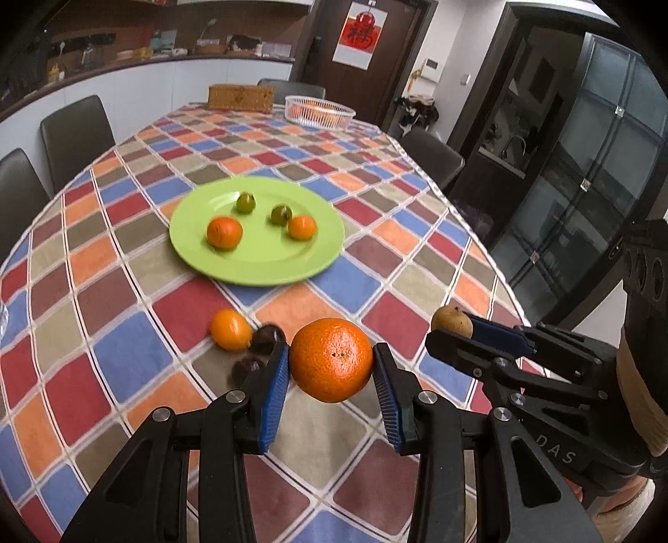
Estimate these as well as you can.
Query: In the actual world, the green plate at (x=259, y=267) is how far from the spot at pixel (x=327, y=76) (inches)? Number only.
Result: 93.0
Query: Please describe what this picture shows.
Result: A robotic gripper holds an orange fruit above a table with a colourful tiled pattern, on which a green plate bearing small fruits also rests.
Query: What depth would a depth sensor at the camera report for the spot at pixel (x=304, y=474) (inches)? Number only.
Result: 5.9
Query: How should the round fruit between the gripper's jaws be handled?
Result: Hold it with gentle, even pressure so that the fruit is not bruised or dropped.
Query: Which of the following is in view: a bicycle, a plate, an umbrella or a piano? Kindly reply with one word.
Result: Plate
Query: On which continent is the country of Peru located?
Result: South America
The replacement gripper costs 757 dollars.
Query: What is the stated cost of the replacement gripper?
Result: 757 dollars
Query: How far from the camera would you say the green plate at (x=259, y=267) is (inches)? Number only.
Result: 10.1
